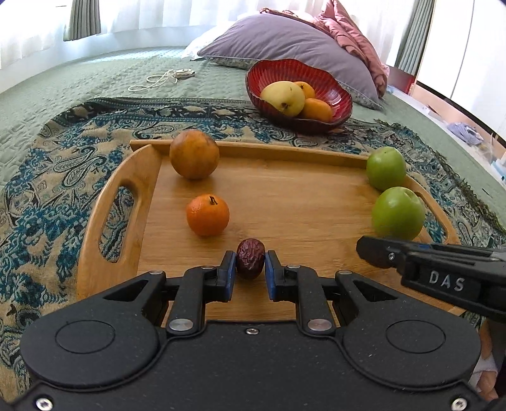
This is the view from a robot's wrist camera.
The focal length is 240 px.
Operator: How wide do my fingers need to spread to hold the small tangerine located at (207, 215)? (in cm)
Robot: Around 3.4 centimetres.
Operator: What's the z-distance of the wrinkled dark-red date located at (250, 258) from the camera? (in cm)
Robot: Around 14.4 centimetres.
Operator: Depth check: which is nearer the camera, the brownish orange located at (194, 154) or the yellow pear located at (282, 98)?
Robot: The brownish orange.
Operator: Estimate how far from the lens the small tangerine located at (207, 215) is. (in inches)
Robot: Around 7.0 inches.
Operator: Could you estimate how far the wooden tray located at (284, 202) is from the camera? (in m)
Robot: Around 0.237 metres.
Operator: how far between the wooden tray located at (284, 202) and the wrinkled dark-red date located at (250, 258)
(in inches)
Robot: Around 4.1 inches.
